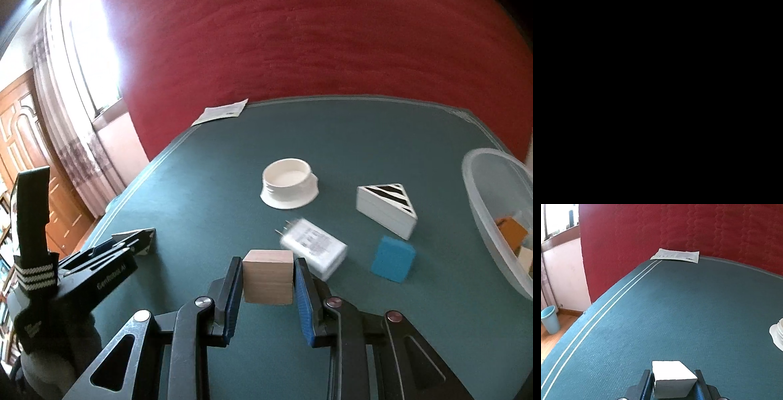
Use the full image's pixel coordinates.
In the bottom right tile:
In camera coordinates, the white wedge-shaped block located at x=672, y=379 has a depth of 3.8 in.
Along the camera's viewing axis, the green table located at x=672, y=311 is 8.8 in out.
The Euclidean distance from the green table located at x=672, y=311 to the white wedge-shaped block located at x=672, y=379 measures 5.3 in.
